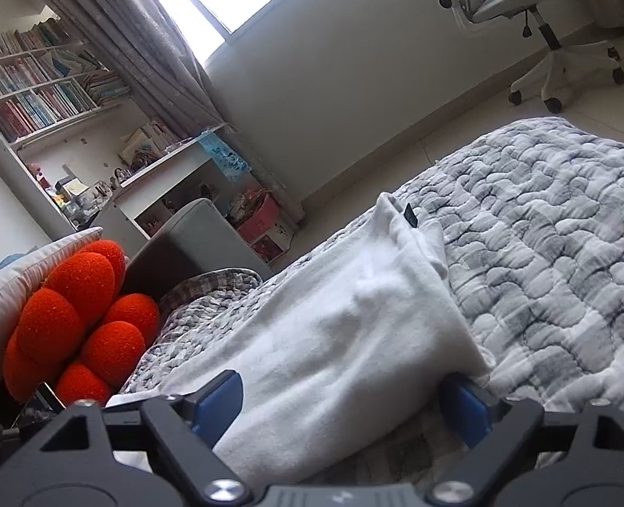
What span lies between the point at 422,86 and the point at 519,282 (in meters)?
2.007

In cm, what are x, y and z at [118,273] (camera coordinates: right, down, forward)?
(-38.1, 3.3, 70.3)

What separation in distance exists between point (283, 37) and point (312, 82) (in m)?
0.304

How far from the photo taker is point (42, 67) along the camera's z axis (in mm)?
1491

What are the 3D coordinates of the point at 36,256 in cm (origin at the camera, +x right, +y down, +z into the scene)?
(-55.6, -0.6, 64.3)

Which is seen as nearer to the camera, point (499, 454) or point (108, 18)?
point (499, 454)

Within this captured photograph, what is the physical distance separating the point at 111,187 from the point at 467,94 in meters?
1.881

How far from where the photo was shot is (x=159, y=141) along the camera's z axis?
77.06 inches

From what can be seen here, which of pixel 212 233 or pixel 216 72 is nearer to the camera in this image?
pixel 212 233

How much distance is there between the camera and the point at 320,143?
2.132 m

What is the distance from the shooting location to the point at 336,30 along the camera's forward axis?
1825 millimetres

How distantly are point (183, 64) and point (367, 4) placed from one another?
3.350 ft

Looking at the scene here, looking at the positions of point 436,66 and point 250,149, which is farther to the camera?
point 250,149

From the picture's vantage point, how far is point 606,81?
108.5cm

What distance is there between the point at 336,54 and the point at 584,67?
4.062 feet

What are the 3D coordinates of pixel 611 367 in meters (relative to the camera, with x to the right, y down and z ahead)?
(0.101, 0.037, 0.100)

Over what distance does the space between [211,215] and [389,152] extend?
1477mm

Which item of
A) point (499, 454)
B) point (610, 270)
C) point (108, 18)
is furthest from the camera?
point (108, 18)

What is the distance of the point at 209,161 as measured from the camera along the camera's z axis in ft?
6.439

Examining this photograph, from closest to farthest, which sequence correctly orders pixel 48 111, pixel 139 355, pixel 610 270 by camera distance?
pixel 610 270 → pixel 139 355 → pixel 48 111

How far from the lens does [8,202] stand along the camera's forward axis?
47.39 inches

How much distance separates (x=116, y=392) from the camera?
57.2 centimetres

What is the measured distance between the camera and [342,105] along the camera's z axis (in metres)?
2.014
